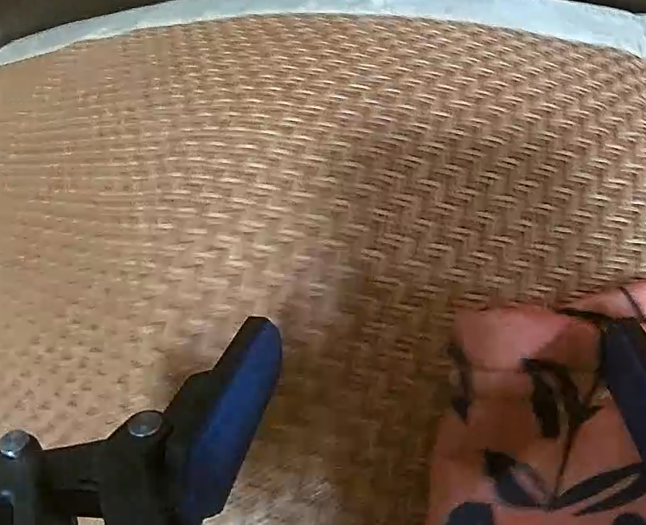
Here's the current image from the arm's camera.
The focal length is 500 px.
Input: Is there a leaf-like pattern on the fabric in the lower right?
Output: Yes, a dark one.
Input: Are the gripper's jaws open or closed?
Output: The gripper's jaws are open, with a wide gap between them.
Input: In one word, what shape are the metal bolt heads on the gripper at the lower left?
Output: Round
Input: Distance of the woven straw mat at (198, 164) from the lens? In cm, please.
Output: 17.6cm
